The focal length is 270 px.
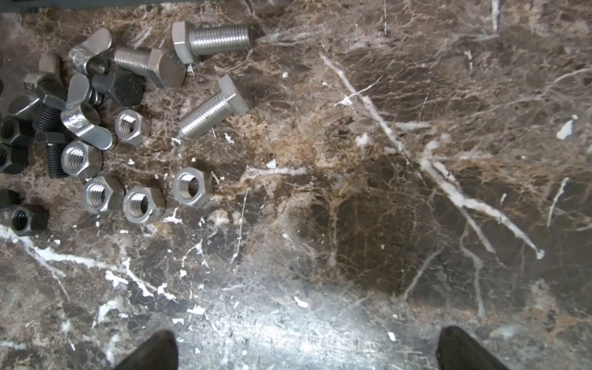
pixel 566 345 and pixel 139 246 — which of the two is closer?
pixel 566 345

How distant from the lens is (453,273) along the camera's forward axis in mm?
156

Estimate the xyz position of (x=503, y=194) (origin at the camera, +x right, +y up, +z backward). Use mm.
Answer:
(121, -6, -154)

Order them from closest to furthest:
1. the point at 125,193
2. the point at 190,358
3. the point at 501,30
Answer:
the point at 501,30 < the point at 190,358 < the point at 125,193

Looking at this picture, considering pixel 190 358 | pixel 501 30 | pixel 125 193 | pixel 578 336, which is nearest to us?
pixel 578 336

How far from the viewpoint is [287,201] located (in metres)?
0.18

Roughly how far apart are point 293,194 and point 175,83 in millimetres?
114

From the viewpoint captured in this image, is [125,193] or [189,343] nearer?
[189,343]

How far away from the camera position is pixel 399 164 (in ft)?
0.55

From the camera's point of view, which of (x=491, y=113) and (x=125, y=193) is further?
(x=125, y=193)

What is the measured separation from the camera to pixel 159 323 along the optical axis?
0.20m

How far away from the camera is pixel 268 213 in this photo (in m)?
0.18

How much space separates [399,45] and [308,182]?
0.10 metres

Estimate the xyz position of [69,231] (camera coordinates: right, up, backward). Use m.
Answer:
(-0.176, -0.034, -0.220)

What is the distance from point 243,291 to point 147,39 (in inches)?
7.60

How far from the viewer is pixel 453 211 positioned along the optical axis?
0.16m

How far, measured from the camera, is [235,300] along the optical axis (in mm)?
184

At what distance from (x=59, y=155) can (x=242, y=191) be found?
0.15 m

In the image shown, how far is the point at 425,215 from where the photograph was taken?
6.38 inches

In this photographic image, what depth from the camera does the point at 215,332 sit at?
0.609ft

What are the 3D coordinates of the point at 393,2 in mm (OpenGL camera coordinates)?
(64, 111, -177)

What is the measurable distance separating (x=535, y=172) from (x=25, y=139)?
1.200ft
